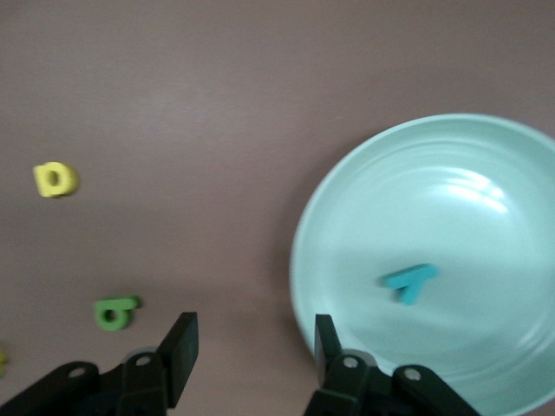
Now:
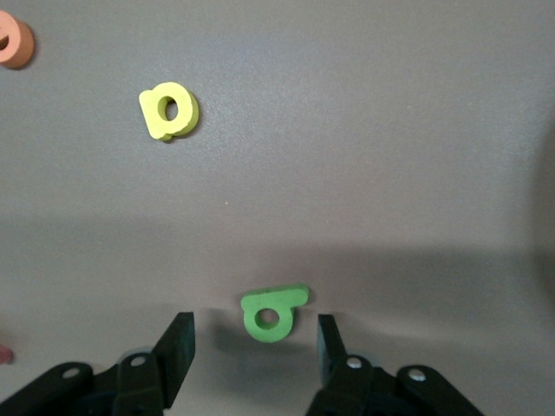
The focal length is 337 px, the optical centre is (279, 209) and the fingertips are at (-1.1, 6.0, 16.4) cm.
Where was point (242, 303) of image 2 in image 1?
[92, 306]
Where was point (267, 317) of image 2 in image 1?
[109, 315]
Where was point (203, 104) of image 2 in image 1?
[82, 173]
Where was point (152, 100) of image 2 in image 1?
[41, 172]
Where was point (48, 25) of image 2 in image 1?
out of view
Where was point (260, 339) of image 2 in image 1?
[104, 328]
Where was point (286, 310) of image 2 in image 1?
[123, 311]
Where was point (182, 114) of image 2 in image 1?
[63, 183]
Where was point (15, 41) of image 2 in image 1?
out of view
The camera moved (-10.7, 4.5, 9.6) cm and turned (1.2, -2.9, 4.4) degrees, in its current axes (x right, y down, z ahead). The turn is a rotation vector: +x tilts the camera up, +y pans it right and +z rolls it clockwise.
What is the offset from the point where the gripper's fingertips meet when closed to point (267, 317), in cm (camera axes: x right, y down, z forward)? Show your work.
In image 1: (109, 315)
Lens distortion: small
Without the rotation = (109, 315) rotated by (-1.2, 2.9, -4.4) degrees = (137, 332)
Disparity in x = 137 - 267 = -130 px
Pixels from centre = 137 - 279 = -142 px
Depth = (focal length * move right - pixels from centre * move ahead) / disparity = (337 * (-10.7) - (-142) * 9.6) / (-130) = (-3605.9 - (-1363.2)) / (-130) = -2242.7 / (-130) = 17.3 cm
Right of the camera = (x - centre x) * depth / focal length = (267 - 279) * 17.3 / 337 = -0.6 cm
Down from the camera = (y - centre y) * depth / focal length = (317 - 209) * 17.3 / 337 = 5.5 cm
From the fingertips = (right, down, depth) - fingertips = (-0.6, 5.5, 17.3) - (-1.1, 6.0, 16.4) = (0.5, -0.5, 0.9) cm
Would closing now pinch that exact spot? maybe
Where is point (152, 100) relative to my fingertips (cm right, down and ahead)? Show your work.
In image 1: (41, 172)
Lens distortion: small
Without the rotation = (41, 172) rotated by (-1.2, 2.9, -4.4) degrees = (64, 197)
Disparity in y = 197 - 100 = 97 px
Pixels from centre = 197 - 209 = -12 px
Depth = (focal length * move down - pixels from centre * move ahead) / disparity = (337 * 4.5 - (-12) * 9.6) / 97 = (1516.5 - (-115.2)) / 97 = 1631.7 / 97 = 16.8 cm
Right of the camera = (x - centre x) * depth / focal length = (152 - 279) * 16.8 / 337 = -6.3 cm
Down from the camera = (y - centre y) * depth / focal length = (100 - 209) * 16.8 / 337 = -5.4 cm
From the fingertips = (right, down, depth) - fingertips = (-6.3, -5.4, 16.8) - (-1.1, 6.0, 16.4) = (-5.2, -11.4, 0.4) cm
Would closing now pinch that exact spot? no
